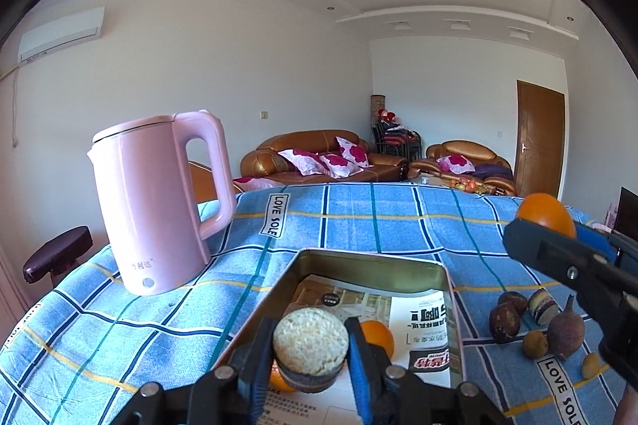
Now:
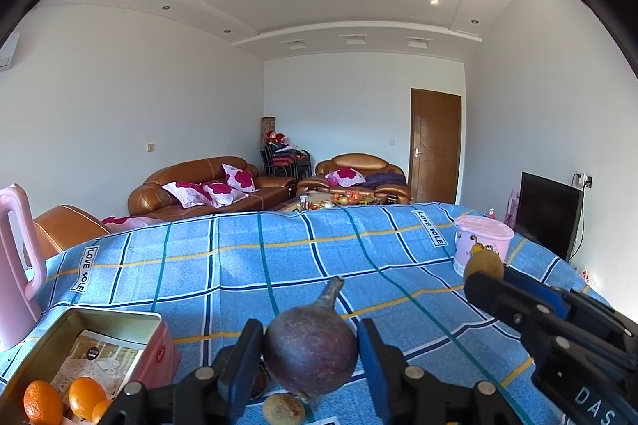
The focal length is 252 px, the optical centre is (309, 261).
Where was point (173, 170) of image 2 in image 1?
[288, 138]
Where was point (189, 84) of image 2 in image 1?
[298, 57]
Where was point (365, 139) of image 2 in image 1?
[474, 128]
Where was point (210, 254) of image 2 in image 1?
[420, 218]
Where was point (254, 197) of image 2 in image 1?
[369, 173]
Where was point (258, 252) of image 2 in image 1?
[462, 224]
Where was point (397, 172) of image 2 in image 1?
[505, 166]
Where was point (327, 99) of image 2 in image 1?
[436, 83]
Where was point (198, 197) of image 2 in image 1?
[317, 166]
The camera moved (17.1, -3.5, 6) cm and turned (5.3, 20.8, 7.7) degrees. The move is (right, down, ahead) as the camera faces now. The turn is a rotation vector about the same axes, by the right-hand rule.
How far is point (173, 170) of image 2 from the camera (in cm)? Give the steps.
Match in image 1: (288, 138)
Lens distortion: too large to triangulate
Estimated depth ≈ 225.4 cm
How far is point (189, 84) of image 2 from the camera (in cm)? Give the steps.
Match in image 1: (298, 57)
Lens distortion: too large to triangulate
Estimated depth ≈ 227.9 cm
